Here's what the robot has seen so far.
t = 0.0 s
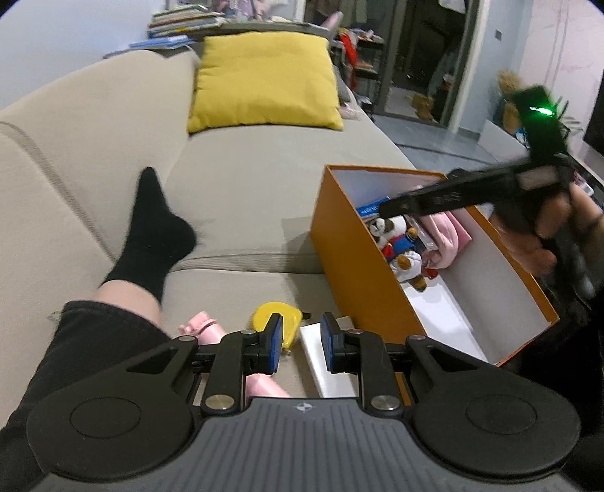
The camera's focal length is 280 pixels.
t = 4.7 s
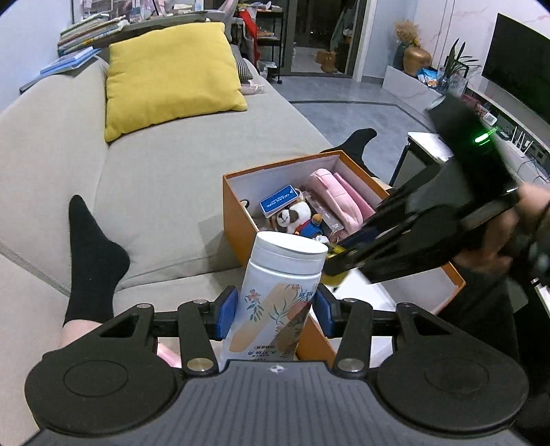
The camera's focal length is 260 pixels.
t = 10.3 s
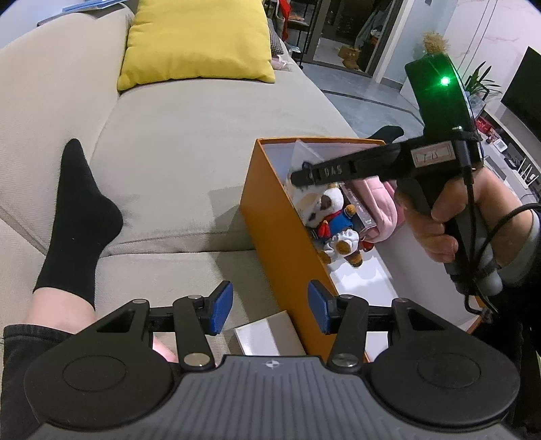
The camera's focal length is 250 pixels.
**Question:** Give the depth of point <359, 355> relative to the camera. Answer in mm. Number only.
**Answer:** 62

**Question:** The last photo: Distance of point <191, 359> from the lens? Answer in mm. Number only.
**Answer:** 61

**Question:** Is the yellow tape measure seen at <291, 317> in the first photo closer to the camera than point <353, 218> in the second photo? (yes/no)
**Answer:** yes

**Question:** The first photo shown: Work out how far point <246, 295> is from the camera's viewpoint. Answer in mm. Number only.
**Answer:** 354

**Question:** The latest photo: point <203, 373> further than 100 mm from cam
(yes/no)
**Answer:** no

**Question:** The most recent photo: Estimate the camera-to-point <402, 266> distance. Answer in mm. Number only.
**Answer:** 319

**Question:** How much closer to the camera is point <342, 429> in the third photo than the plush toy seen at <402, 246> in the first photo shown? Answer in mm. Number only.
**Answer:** 294

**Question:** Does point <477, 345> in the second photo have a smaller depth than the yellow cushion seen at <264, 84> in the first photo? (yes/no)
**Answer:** yes

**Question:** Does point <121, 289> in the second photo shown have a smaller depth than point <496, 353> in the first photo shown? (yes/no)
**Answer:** no

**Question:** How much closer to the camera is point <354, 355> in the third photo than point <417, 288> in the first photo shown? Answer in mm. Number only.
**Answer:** 294

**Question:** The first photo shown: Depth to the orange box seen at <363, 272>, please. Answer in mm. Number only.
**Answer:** 293

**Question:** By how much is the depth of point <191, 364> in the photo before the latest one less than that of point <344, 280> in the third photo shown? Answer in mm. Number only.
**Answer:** 251

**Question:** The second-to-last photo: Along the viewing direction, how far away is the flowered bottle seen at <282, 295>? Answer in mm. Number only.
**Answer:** 119

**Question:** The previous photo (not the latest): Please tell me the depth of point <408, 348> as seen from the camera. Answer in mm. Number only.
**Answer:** 61

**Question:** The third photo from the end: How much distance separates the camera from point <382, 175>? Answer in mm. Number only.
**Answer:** 367

